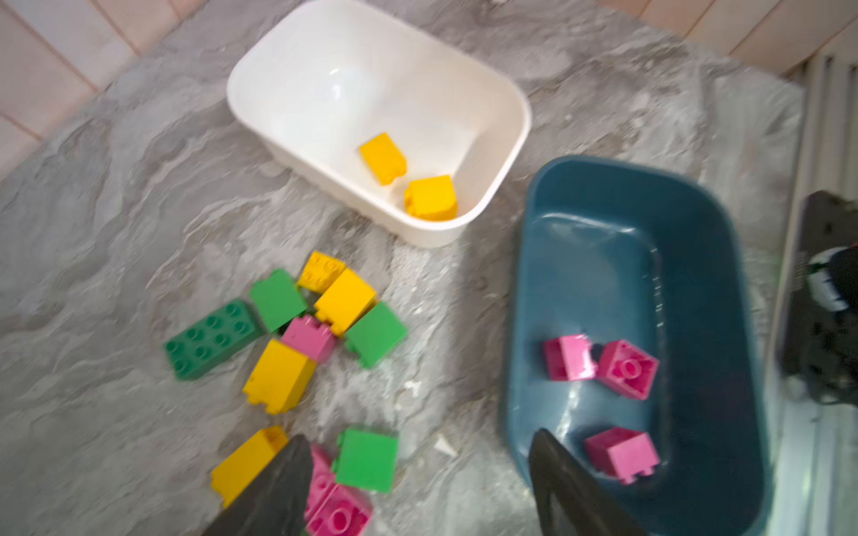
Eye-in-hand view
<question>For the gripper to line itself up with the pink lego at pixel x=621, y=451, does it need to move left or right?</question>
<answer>Right.</answer>
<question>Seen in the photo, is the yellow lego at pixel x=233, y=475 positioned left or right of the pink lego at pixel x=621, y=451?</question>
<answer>Left.</answer>
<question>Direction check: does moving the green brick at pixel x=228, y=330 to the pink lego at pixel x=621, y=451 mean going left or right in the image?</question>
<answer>Right.</answer>
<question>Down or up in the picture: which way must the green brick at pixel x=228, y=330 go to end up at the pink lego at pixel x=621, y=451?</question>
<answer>Down.</answer>
